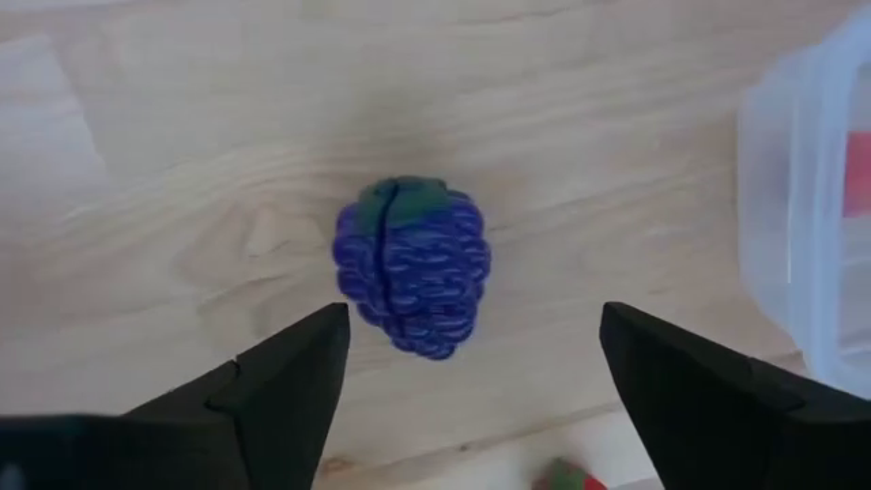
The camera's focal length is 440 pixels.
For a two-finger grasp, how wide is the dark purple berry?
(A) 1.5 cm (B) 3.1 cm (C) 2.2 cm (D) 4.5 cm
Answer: (D)
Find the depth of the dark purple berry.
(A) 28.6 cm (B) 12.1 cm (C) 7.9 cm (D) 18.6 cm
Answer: (B)
